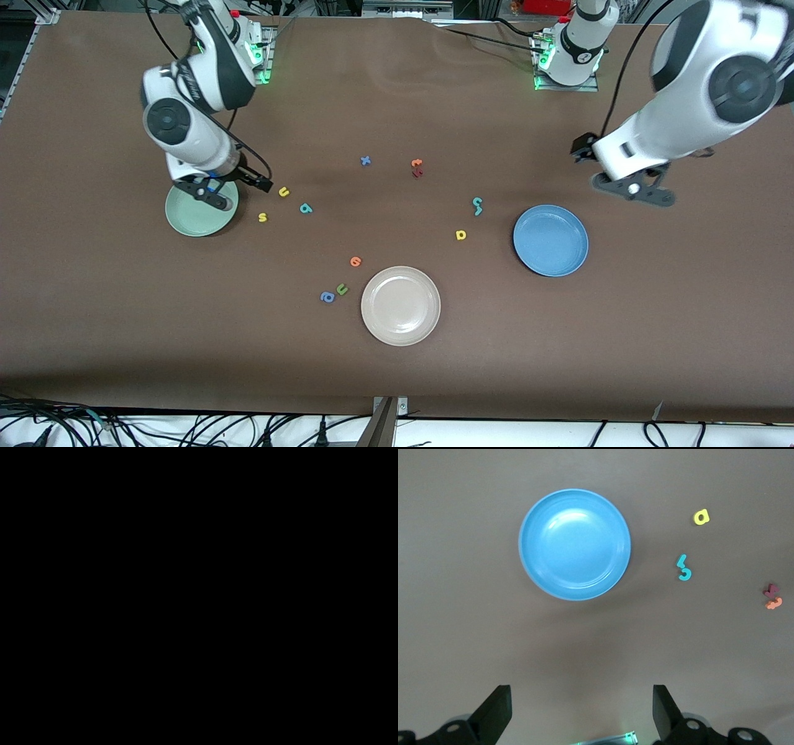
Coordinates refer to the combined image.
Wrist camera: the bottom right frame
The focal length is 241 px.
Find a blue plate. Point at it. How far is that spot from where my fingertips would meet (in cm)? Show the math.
Where the fingertips would meet: at (582, 689), depth ≈ 16.4 cm
Blue plate: at (574, 544), depth ≈ 44.2 cm
Forward = object depth - fingertip depth = 44.2 - 16.4 = 27.8 cm
Right of the fingertips ≈ -3.3 cm
Down from the fingertips ≈ -16.3 cm
Straight-line distance = √(forward² + right² + down²) = √(27.8² + (-3.3)² + (-16.3)²) = 32.4 cm
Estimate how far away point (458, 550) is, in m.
0.449
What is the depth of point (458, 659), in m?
0.532
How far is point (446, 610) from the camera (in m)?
0.491
